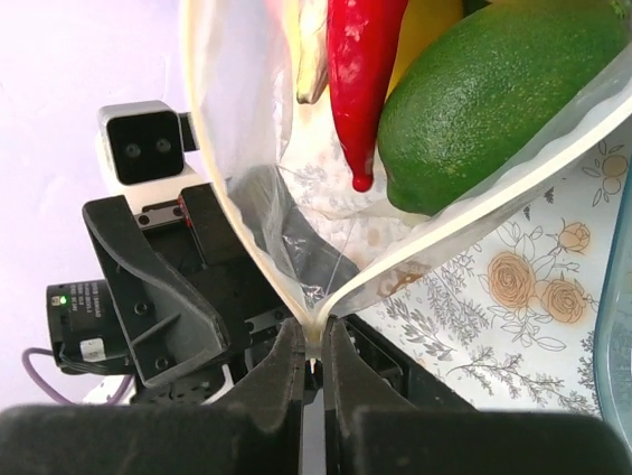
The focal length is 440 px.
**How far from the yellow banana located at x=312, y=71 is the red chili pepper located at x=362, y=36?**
About 2.4 cm.

